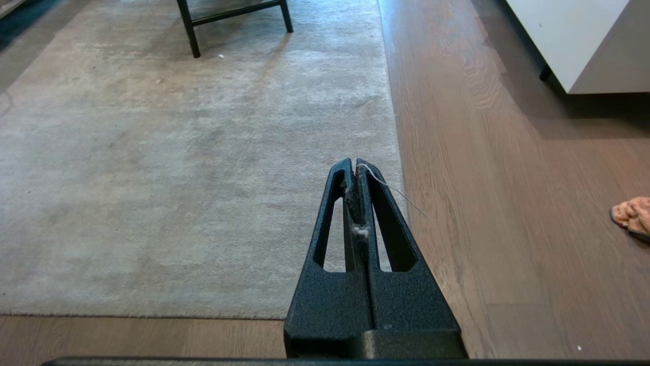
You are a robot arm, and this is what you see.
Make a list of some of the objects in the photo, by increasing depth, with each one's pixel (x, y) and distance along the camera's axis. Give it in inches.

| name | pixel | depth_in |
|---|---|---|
| orange cloth | [634, 215] | 30.5 |
| white cabinet | [590, 46] | 33.0 |
| grey area rug | [140, 176] | 37.2 |

